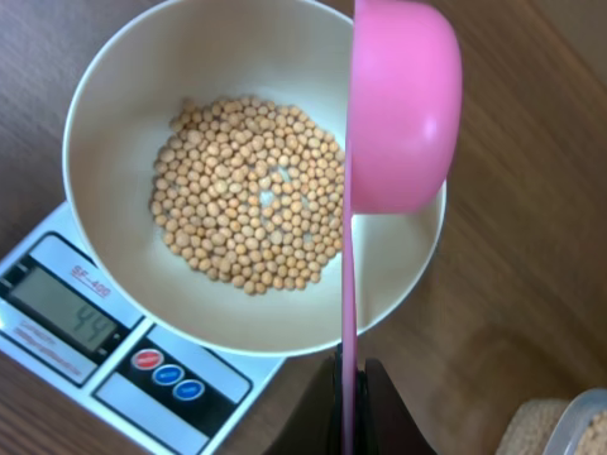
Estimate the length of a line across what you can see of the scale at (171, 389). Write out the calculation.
Physical span ≈ 15.2 cm
Edge pixels: (5, 256), (236, 422)
Span in the image = √((236 − 5)² + (422 − 256)²) = 284 px
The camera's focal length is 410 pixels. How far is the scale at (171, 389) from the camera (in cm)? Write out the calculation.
Depth = focal length × physical span / span in the image = 410 × 15.2 / 284 = 21.9 cm
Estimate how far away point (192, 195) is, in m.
0.21
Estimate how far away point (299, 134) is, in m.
0.25
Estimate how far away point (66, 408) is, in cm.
22.5
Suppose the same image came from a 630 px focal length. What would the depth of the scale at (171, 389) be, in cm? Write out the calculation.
Depth = focal length × physical span / span in the image = 630 × 15.2 / 284 = 33.7 cm
